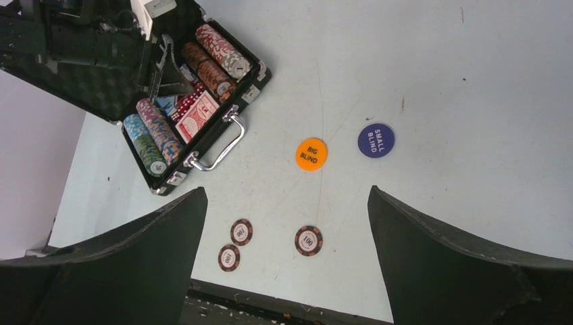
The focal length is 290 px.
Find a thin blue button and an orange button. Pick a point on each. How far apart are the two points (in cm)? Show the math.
Thin blue button: pixel (376, 139), depth: about 38.7 cm
Orange button: pixel (311, 152), depth: about 42.8 cm
Difference across the image: about 8.6 cm
Depth difference = 42.8 - 38.7 = 4.1 cm
Straight-line distance = sqrt(difference across the image^2 + depth difference^2) = sqrt(8.6^2 + 4.1^2) = 9.5 cm
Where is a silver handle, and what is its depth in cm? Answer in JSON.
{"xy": [232, 116], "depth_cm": 47.9}
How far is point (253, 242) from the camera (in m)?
0.435
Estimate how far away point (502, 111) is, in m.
0.331
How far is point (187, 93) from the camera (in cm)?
51.5
